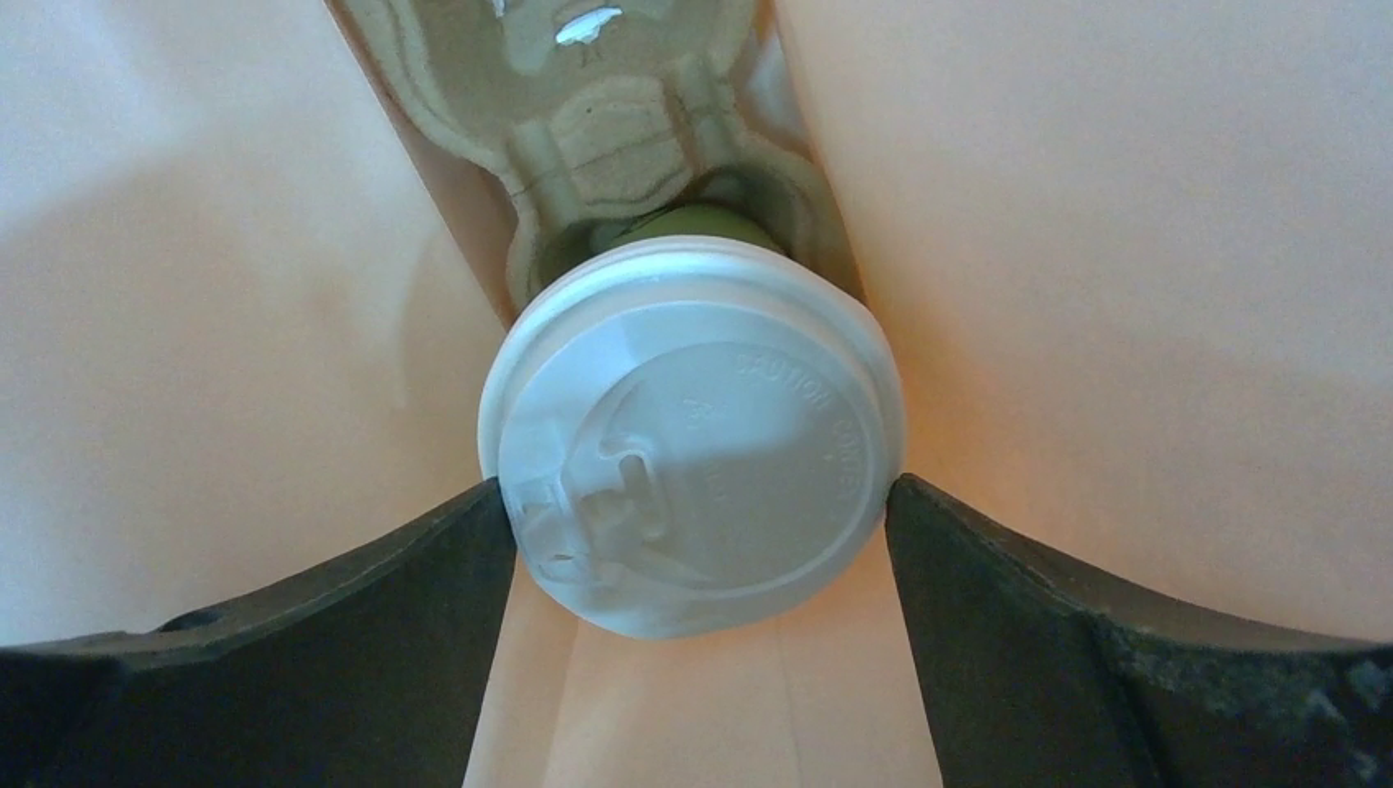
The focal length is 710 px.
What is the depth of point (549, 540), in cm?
13.5
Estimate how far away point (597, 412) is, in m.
0.12
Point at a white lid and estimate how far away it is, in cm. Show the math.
Pixel: (694, 406)
Endpoints: (509, 516), (886, 344)
Span in pixels = √((886 − 509)² + (516 − 344)²) = 414 px
True span ≈ 7.6 cm
Depth = focal length × true span / span in pixels = 710 × 7.6 / 414 = 13.0 cm
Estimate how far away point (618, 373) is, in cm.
12.1
